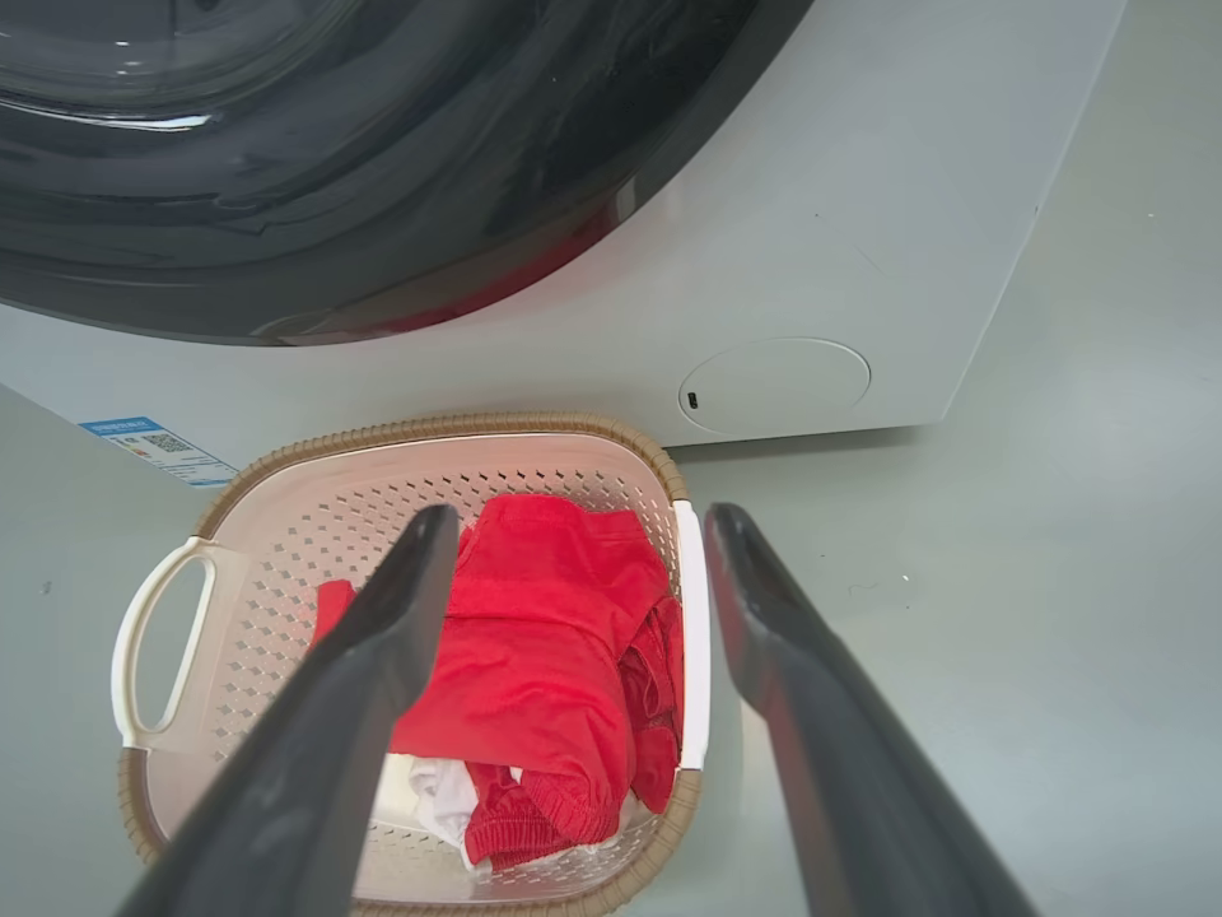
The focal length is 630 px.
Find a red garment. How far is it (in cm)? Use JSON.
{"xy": [547, 702], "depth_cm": 28.0}
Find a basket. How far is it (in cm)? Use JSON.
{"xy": [304, 520], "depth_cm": 39.8}
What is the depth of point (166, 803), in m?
0.294
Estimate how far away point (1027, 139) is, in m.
0.248
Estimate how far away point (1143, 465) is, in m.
0.370
